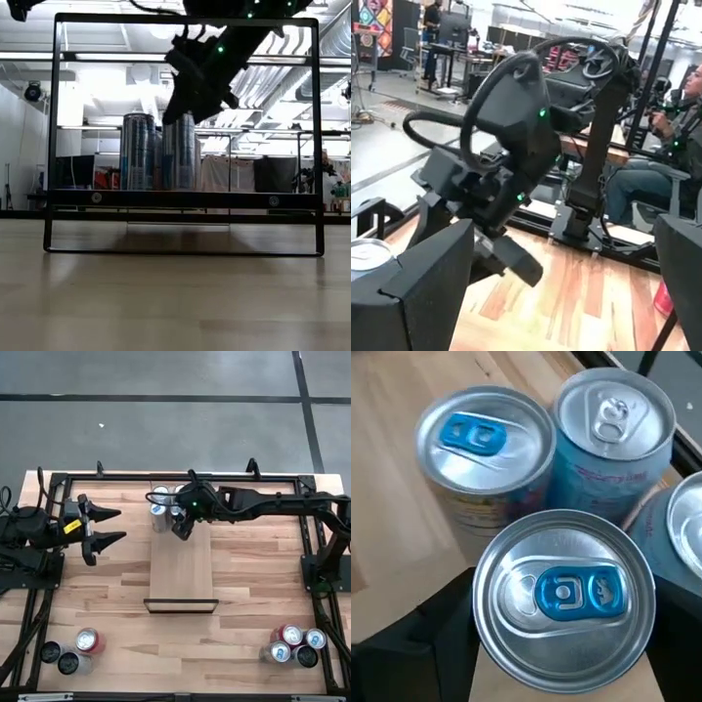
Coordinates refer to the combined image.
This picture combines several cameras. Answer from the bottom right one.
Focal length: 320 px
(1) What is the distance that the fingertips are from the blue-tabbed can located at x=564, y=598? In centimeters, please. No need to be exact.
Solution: about 2 cm
